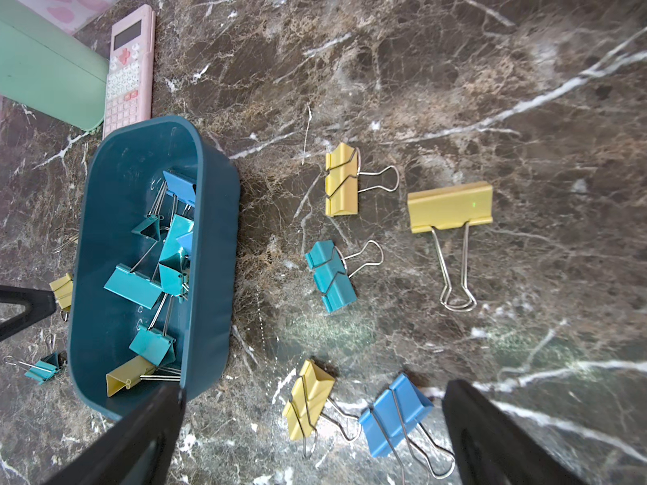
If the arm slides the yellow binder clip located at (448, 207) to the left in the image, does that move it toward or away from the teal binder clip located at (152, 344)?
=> toward
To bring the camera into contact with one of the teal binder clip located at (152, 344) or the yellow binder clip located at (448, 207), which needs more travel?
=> the teal binder clip
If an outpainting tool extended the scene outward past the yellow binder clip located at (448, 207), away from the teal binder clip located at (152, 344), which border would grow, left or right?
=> right
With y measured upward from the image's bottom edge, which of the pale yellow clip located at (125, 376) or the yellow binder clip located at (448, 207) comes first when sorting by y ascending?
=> the pale yellow clip
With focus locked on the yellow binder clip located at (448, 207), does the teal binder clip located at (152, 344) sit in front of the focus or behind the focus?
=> behind the focus
